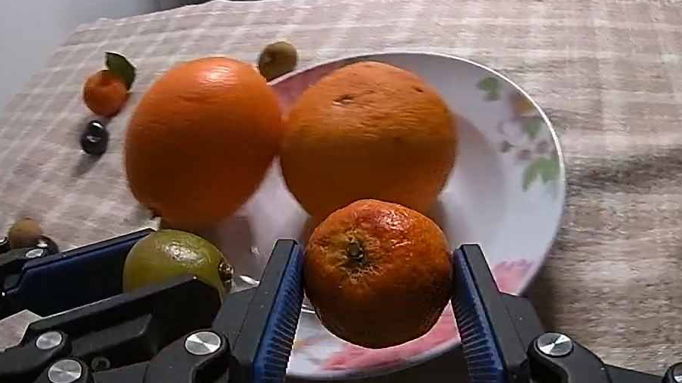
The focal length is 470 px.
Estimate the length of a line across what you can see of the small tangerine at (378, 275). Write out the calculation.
Real size ≈ 3.8 cm
Opposite edges: (378, 200), (378, 349)
Apparent size = 349 - 200 = 149 px
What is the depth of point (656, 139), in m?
0.213
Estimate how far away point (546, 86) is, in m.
0.261
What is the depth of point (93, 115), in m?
0.348
